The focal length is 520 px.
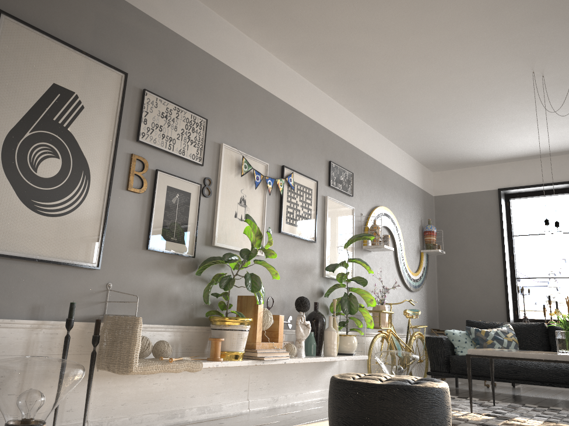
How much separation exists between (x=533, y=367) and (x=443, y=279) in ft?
7.97

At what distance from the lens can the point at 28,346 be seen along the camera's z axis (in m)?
2.63

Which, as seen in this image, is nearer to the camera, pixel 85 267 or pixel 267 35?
pixel 85 267

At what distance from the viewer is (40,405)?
7.46 ft

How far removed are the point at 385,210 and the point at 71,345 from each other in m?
4.22

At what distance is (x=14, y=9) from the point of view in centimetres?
268

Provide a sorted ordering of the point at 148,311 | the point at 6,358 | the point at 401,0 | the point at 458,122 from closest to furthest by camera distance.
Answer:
the point at 6,358, the point at 148,311, the point at 401,0, the point at 458,122

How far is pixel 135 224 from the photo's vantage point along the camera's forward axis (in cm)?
323

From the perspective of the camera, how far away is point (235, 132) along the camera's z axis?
4103mm

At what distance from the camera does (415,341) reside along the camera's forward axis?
6694 mm

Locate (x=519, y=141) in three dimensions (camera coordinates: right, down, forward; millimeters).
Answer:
(2968, -903, 6462)

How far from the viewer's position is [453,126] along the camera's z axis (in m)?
6.07

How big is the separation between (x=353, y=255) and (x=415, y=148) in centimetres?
217

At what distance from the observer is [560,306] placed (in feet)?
111

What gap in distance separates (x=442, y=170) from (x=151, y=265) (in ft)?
18.4

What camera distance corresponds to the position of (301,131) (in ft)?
16.1

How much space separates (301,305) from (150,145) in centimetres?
185

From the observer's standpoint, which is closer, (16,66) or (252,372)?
(16,66)

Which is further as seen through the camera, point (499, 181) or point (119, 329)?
point (499, 181)

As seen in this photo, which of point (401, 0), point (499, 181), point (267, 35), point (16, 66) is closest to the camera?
point (16, 66)

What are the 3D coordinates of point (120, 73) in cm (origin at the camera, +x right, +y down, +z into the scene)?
(-103, -88, 318)

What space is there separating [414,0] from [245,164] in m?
1.78

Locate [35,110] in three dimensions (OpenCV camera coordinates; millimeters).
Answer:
(-1323, -543, 2716)
